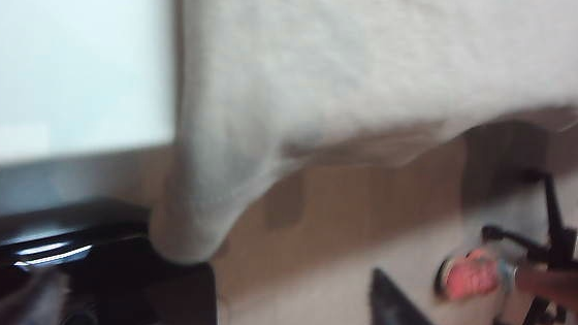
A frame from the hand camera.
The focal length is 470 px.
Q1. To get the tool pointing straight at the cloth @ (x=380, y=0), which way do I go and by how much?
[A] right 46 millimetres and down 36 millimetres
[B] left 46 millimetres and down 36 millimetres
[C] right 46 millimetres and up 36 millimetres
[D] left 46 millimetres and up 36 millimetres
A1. [C] right 46 millimetres and up 36 millimetres

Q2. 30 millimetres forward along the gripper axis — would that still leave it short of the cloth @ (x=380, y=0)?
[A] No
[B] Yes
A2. [B] Yes

